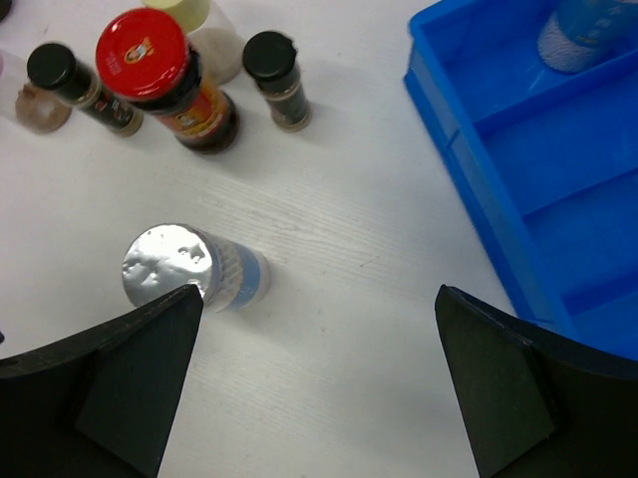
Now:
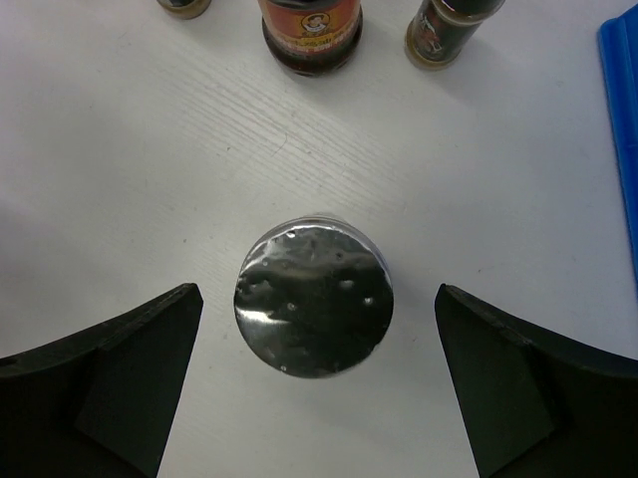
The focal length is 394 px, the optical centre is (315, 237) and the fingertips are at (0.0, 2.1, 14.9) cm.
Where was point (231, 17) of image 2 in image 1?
[157, 128]
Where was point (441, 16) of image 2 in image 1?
[270, 99]
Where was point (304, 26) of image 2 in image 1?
[180, 122]
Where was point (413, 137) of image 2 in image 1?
[292, 179]
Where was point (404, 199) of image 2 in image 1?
[294, 224]
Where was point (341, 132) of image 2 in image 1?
[241, 187]
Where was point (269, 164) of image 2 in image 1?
[194, 219]
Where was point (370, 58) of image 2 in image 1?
[252, 133]
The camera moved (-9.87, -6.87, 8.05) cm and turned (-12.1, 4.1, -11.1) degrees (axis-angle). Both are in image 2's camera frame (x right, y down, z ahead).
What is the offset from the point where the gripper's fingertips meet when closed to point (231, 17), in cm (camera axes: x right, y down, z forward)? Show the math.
Match in image 1: (157, 128)
Lens distortion: small
Corrected for the turn = (157, 128) rotated by (12.1, -4.1, 11.1) degrees = (142, -10)
Shift in x = 142 - 231 = -89 px
Pixels from centre = 142 - 315 = -173 px
Depth = (focal length · move right - pixels from centre · move ahead) / shift = (394 · (-9.87) - (-173) · 8.05) / (-89) = (-3888.78 - (-1392.65)) / (-89) = -2496.13 / (-89) = 28.0 cm
Right of the camera ≈ -6.0 cm
Down from the camera ≈ -15.8 cm
Offset = (right, down, depth) - fingertips = (-6.0, -15.8, 28.0) - (0.0, 2.1, 14.9) = (-6.0, -17.9, 13.1) cm
Is that point where the fingertips would close? no
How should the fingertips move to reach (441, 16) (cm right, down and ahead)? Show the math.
Match in image 1: (270, 99)
Lens distortion: small
Corrected for the turn = (270, 99) rotated by (12.1, -4.1, 11.1) degrees = (274, -15)
Shift in x = 274 - 441 = -167 px
Pixels from centre = 274 - 315 = -41 px
Depth = (focal length · move right - pixels from centre · move ahead) / shift = (394 · (-9.87) - (-41) · 8.05) / (-167) = (-3888.78 - (-330.05)) / (-167) = -3558.73 / (-167) = 21.3 cm
Right of the camera ≈ 6.9 cm
Down from the camera ≈ -12.1 cm
Offset = (right, down, depth) - fingertips = (6.9, -12.1, 21.3) - (0.0, 2.1, 14.9) = (6.9, -14.2, 6.4) cm
Is that point where the fingertips would close? no
